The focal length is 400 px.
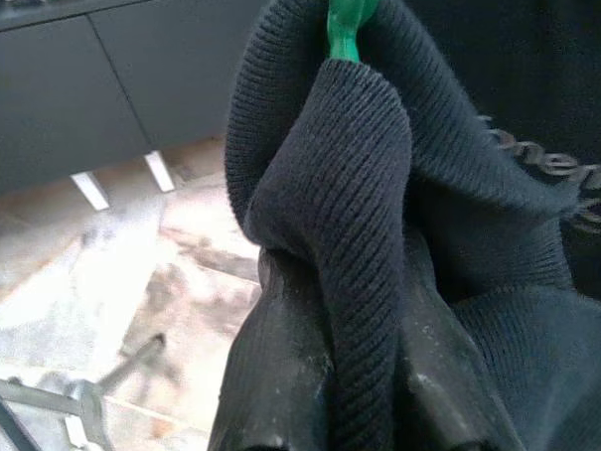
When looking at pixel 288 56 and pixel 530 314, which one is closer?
pixel 288 56

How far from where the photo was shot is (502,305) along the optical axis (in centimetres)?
9.4

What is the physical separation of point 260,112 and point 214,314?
2.779 ft

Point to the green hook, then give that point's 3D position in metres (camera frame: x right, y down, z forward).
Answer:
[349,21], at (0.008, -0.034, 0.067)

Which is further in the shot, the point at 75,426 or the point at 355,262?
the point at 75,426

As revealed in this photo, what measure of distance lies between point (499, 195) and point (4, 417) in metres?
0.480

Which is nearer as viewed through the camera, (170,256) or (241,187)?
(241,187)

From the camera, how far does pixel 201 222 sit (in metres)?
1.054

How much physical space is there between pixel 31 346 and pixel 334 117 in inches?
41.08

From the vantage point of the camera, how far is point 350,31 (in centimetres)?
6.8

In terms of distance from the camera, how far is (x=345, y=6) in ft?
0.218

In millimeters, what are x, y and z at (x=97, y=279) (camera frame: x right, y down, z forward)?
(-489, 131, 965)

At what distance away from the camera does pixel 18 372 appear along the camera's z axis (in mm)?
833

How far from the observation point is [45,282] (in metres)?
0.978

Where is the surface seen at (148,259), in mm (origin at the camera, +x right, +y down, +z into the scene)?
(-375, 85, 989)

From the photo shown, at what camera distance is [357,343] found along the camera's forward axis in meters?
0.055

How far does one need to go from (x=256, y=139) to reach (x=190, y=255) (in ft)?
3.097

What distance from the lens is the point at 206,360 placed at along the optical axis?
0.813 meters
